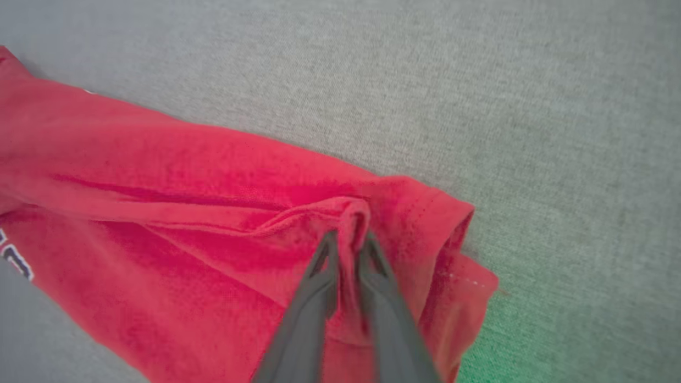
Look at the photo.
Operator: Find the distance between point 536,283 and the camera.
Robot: Roughly 10.2 cm.
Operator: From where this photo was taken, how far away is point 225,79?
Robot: About 16.3 cm from the camera.
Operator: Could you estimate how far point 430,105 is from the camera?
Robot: About 13.1 cm from the camera.
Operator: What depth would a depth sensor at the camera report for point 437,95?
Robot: 13.2 cm.
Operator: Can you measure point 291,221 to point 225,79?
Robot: 10.4 cm or so.
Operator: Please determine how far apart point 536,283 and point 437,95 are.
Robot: That's roughly 9.2 cm.
